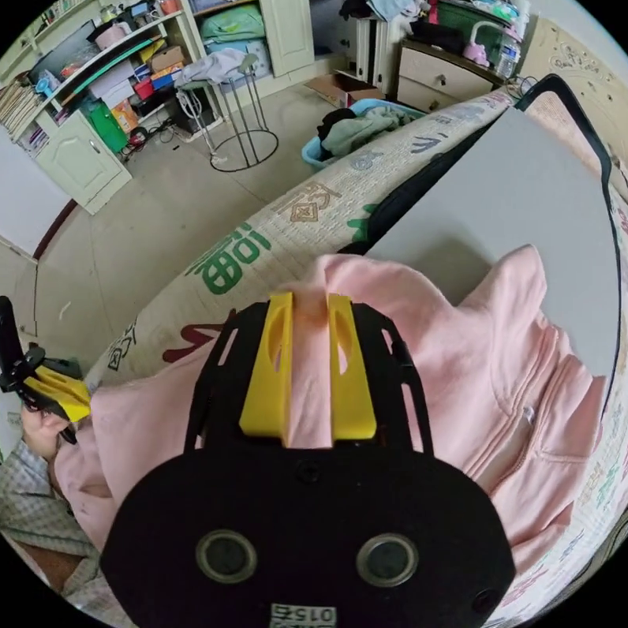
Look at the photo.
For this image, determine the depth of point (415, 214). Roughly 20.9 cm.
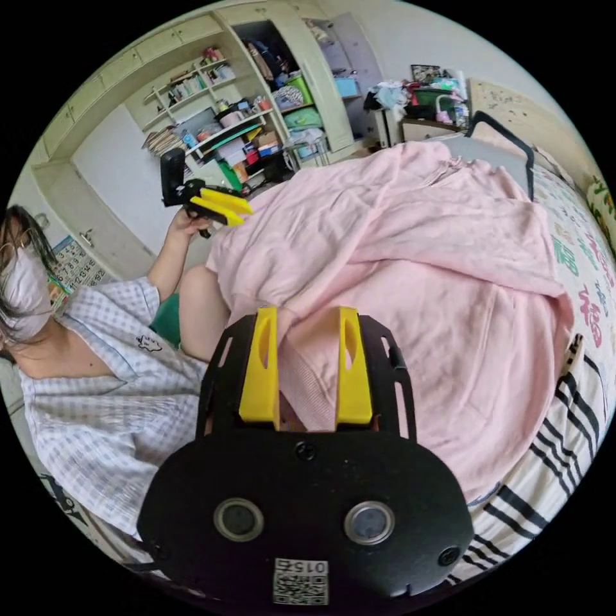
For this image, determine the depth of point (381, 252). Roughly 19.7 cm.
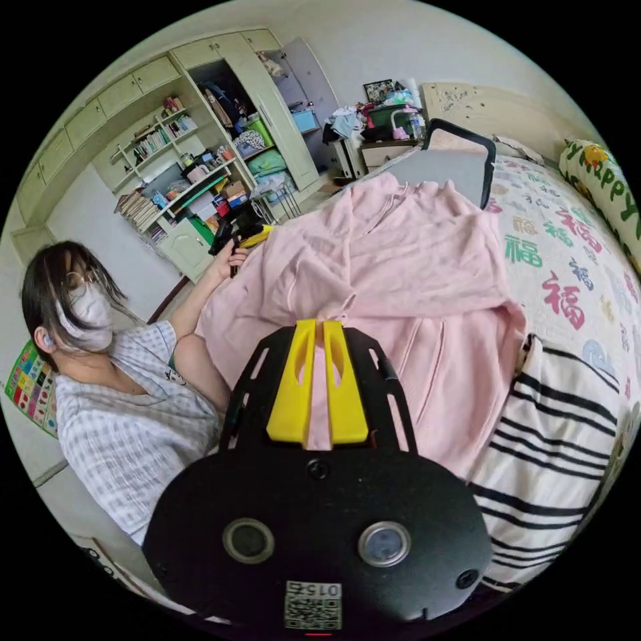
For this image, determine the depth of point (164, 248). Roughly 140.2 cm.
